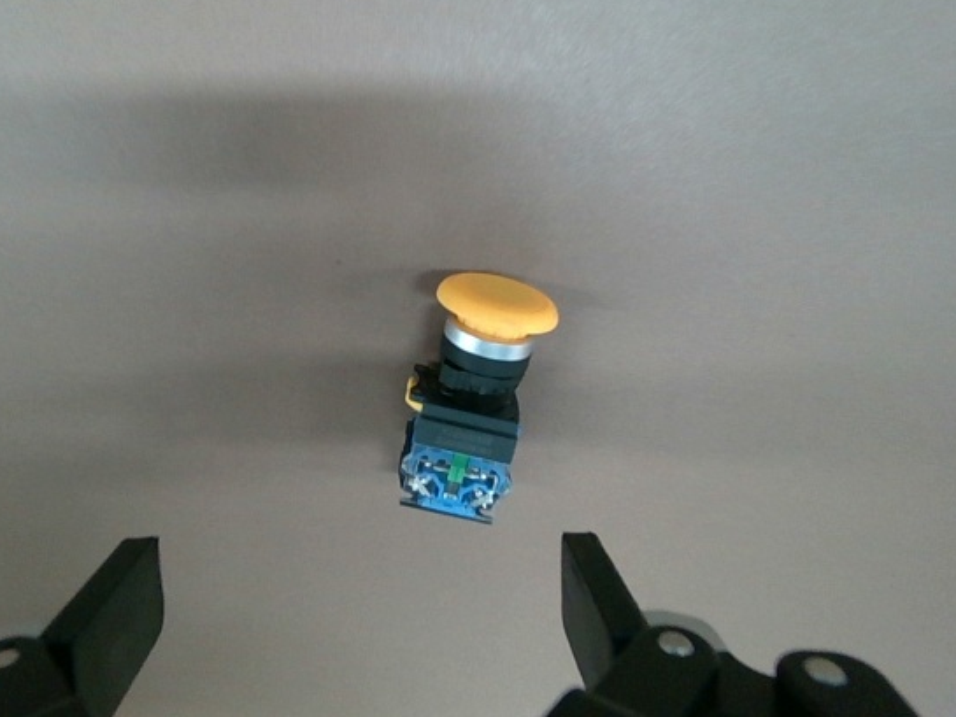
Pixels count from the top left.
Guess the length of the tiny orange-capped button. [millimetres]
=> I make the tiny orange-capped button about 39 millimeters.
